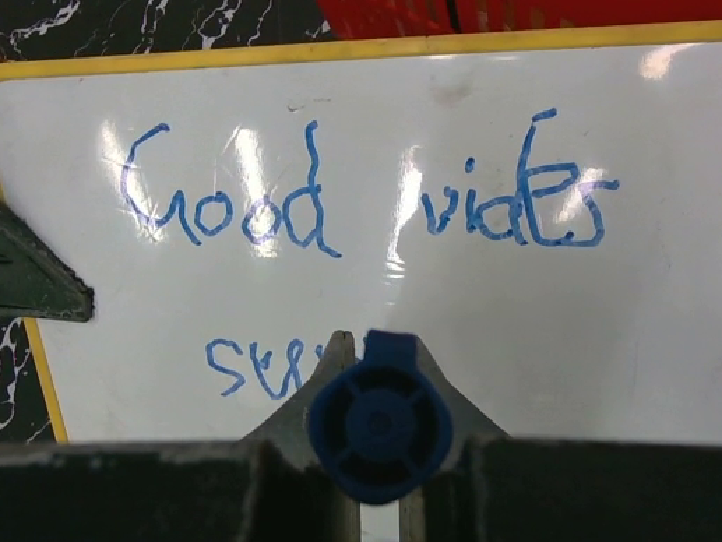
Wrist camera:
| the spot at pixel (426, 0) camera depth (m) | 0.275 |
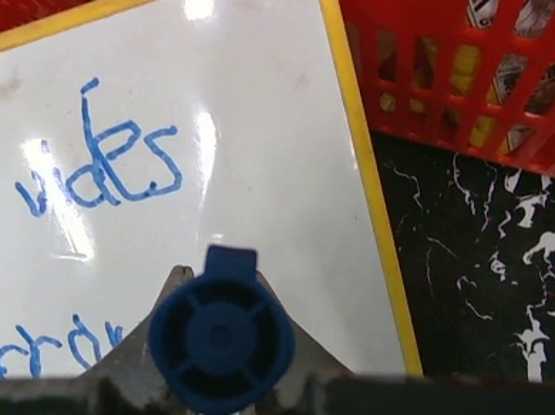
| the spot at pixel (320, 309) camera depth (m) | 0.206 |
